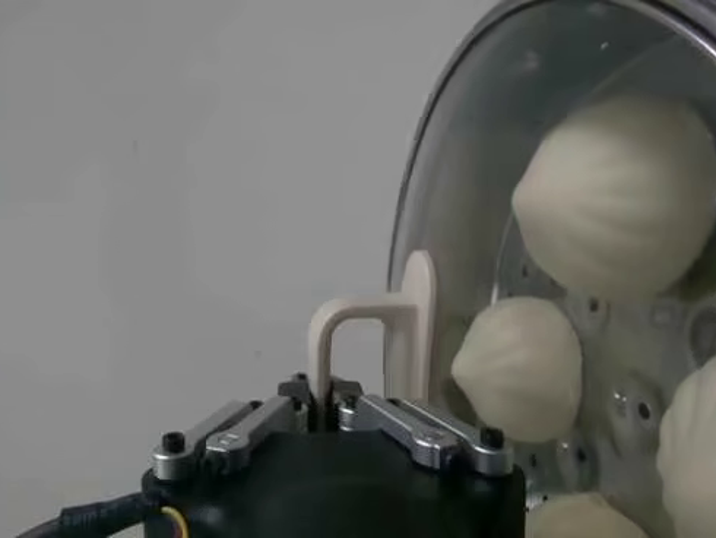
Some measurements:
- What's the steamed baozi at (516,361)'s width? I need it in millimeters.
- About 62 mm
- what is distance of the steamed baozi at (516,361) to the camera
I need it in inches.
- About 9.2 in
